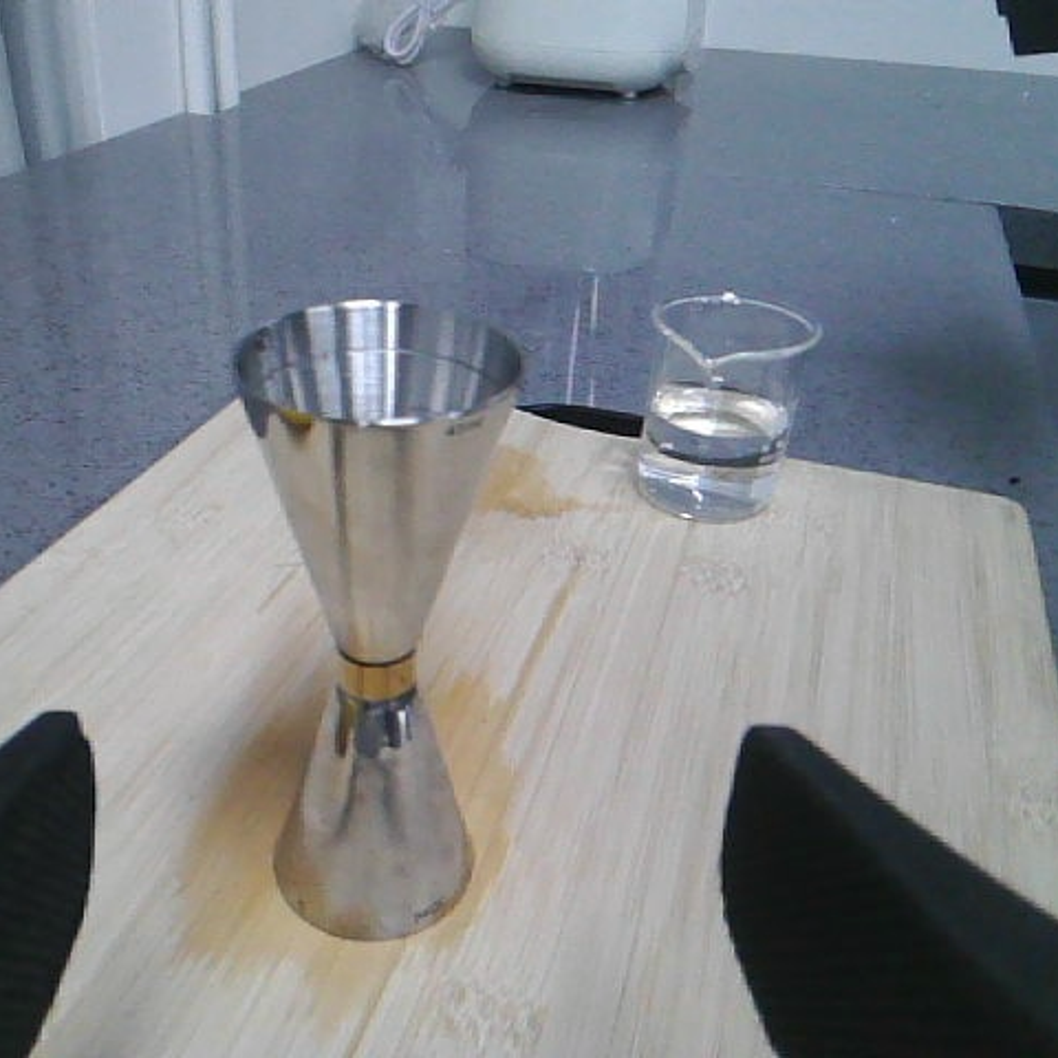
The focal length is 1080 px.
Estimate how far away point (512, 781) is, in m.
0.250
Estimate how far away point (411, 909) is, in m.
0.214
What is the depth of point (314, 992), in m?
0.203
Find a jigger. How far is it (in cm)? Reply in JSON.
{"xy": [378, 640], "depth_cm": 18.8}
